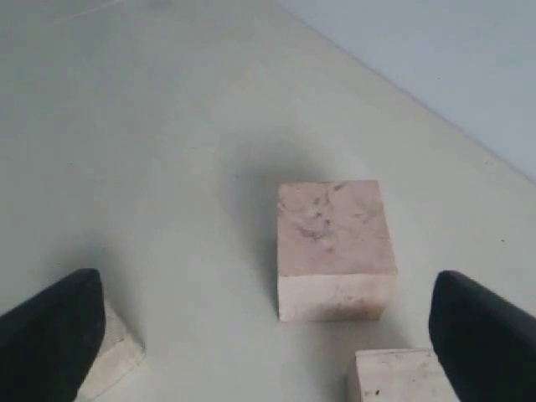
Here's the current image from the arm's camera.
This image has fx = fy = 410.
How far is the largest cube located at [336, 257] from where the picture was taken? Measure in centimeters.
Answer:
Around 26.8 centimeters.
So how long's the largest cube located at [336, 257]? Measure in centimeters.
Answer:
Around 10.4 centimeters.
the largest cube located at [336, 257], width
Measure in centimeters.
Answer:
Around 7.4 centimeters.
